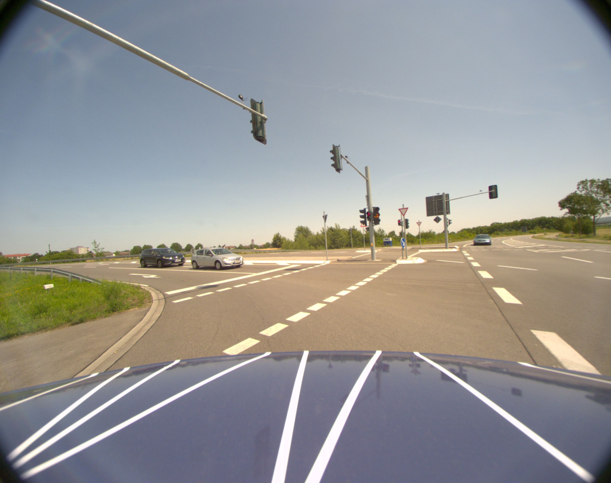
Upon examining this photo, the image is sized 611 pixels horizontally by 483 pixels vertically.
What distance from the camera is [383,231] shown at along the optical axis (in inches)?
2190

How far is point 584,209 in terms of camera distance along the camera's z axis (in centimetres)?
5089

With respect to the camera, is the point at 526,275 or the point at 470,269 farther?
the point at 470,269

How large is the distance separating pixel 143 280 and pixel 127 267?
11988 mm

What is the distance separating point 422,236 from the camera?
6492 cm

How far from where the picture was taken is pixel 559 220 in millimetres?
75692

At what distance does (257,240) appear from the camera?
44.3m

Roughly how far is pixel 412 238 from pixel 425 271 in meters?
49.8

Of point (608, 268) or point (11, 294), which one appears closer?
point (608, 268)

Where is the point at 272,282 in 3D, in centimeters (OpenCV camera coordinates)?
(-143, 163, 894)

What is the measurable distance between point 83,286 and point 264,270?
27.7ft

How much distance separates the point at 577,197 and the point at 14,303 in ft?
289

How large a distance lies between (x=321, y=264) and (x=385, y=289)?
710cm

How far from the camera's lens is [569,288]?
6173 mm

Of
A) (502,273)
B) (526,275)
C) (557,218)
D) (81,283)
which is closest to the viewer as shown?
(526,275)

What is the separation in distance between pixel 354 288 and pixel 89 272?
2342 cm

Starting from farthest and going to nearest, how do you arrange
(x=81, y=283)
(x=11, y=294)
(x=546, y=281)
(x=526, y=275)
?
(x=11, y=294)
(x=81, y=283)
(x=526, y=275)
(x=546, y=281)

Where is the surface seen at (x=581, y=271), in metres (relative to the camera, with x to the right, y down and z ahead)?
(10.87, 1.09, 8.49)

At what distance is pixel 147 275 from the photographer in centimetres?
1422

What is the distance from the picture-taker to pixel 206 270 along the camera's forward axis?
49.7ft

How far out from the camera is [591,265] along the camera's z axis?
388 inches

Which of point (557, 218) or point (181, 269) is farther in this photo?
point (557, 218)

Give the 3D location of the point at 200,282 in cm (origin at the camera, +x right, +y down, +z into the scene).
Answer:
(-513, 183, 1031)
